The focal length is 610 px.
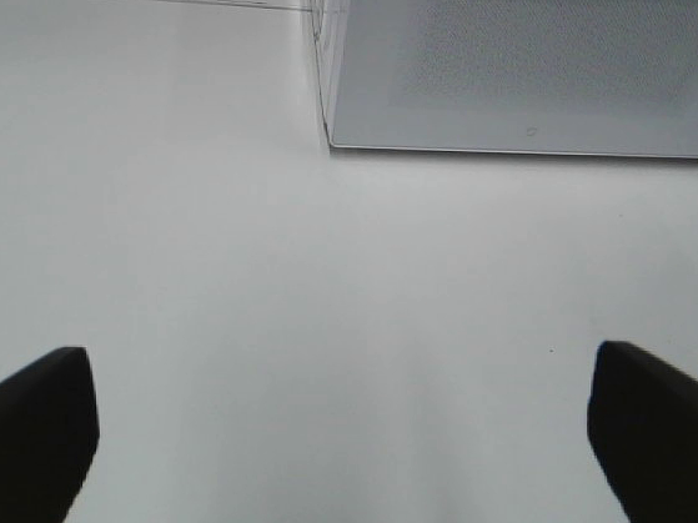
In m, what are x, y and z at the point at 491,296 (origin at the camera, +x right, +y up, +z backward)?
(0.106, -0.026, -0.461)

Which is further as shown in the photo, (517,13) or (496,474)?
(517,13)

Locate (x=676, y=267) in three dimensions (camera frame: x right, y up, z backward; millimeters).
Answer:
(263, -5, -504)

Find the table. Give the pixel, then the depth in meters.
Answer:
(199,268), 0.444 meters

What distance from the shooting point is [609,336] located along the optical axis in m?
0.452

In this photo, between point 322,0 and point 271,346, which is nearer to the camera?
point 271,346

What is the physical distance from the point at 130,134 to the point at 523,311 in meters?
0.355

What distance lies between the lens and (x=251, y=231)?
474 millimetres

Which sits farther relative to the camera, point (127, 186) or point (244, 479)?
point (127, 186)

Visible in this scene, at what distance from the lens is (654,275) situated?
0.496m

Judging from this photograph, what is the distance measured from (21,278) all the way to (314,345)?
0.667ft

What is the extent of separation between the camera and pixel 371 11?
1.373 ft

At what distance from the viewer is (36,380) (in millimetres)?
102

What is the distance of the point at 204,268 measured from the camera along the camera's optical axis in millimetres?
445

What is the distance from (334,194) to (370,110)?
0.245ft

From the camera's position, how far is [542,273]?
0.482 m

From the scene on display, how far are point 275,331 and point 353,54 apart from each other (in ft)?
0.686

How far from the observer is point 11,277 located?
0.420 meters
